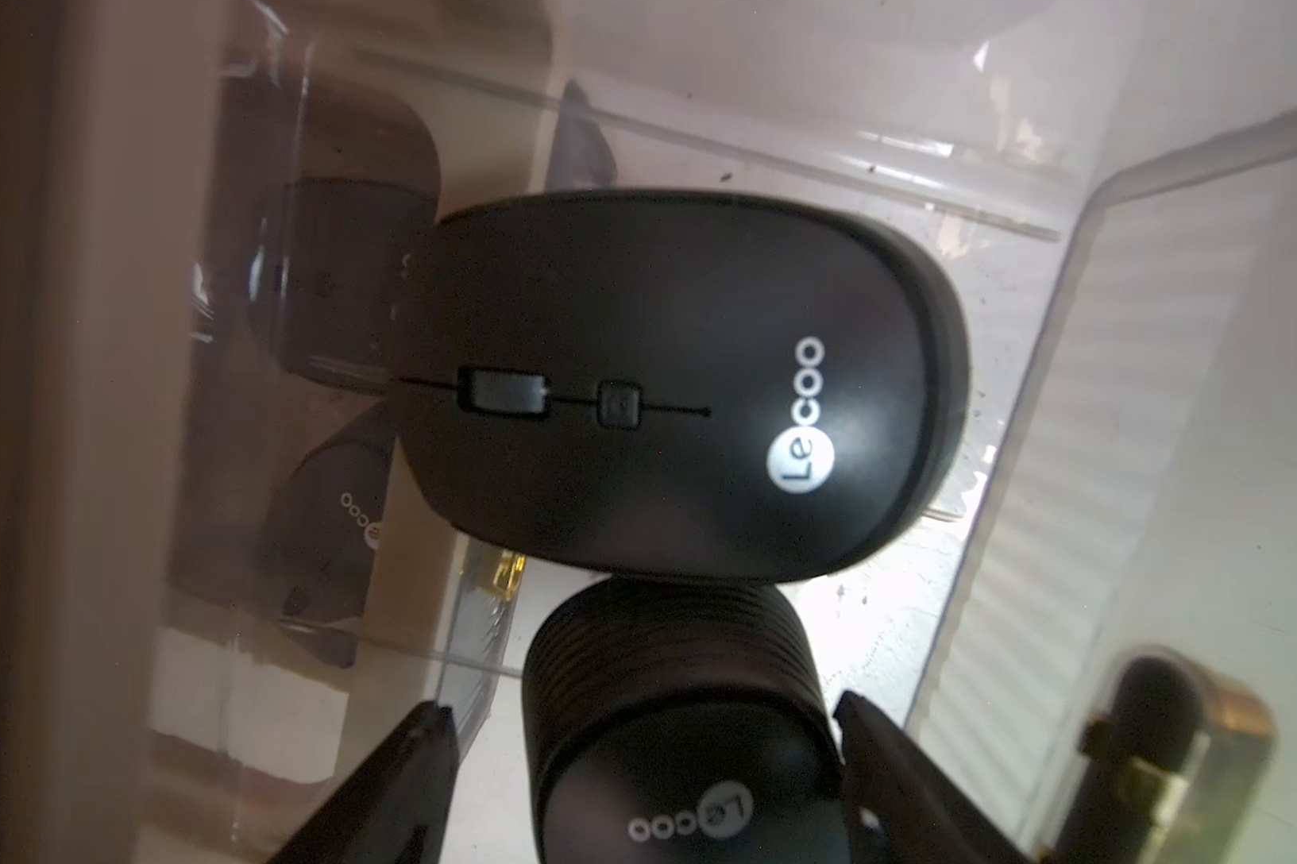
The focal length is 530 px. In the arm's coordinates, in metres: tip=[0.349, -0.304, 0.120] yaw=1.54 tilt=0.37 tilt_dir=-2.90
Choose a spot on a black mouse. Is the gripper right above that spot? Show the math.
Black mouse: pixel (682, 795)
Going straight down, the gripper lands at: (638, 732)
Gap right in the picture ≈ 0.008 m
Gap up in the picture ≈ -0.005 m
Picture right, in the arm's axes = (cos(yaw), sin(yaw)) = (cos(1.54), sin(1.54)) = (0.031, 1.000)
Picture up, in the arm's axes = (-sin(yaw), cos(yaw)) = (-1.000, 0.031)
Move = gap right × picture right + gap up × picture up = 0.008 × (0.031, 1.000) + (-0.005) × (-1.000, 0.031) = (0.005, 0.008) m
New position = tip + move = (0.349, -0.304) + (0.005, 0.008) = (0.354, -0.296) m
Distance to move = √(0.005² + 0.008²) = 0.009 m
Lined up (within 0.02 m)? 0.009 < 0.02, so yes
